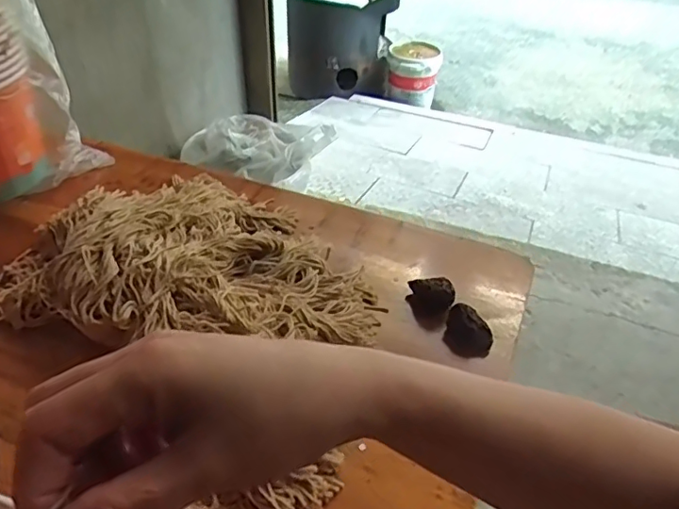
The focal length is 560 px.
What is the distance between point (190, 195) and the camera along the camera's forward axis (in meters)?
0.566

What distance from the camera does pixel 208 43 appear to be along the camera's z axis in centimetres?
139.1

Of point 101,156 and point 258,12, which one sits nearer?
point 101,156

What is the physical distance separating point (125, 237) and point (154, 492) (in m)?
0.324

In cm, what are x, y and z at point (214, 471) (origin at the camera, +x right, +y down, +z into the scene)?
(-4.2, 7.3, 18.9)

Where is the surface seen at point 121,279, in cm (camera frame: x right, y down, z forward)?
(-17.2, 2.0, 43.9)

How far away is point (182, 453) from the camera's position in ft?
0.618

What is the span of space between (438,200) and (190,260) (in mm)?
1692

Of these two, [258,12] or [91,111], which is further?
[258,12]

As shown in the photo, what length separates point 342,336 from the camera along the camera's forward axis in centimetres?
46.4

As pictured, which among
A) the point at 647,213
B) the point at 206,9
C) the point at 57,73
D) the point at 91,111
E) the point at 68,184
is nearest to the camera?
the point at 57,73

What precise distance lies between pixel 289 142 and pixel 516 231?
98.5cm

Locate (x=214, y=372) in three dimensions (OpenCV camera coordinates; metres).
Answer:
(-0.044, 0.042, 0.197)

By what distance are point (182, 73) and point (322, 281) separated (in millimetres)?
996

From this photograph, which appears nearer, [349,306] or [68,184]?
[349,306]

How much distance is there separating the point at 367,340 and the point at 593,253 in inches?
64.61

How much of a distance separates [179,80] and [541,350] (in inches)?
43.00

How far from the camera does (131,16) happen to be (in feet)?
3.702

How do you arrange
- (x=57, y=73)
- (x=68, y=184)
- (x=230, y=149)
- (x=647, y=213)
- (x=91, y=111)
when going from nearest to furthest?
(x=57, y=73), (x=68, y=184), (x=91, y=111), (x=230, y=149), (x=647, y=213)

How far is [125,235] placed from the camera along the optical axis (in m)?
0.473

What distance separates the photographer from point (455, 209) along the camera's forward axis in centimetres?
203.7

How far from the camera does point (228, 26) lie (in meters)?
1.447

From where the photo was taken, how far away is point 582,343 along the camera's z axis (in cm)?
139.3
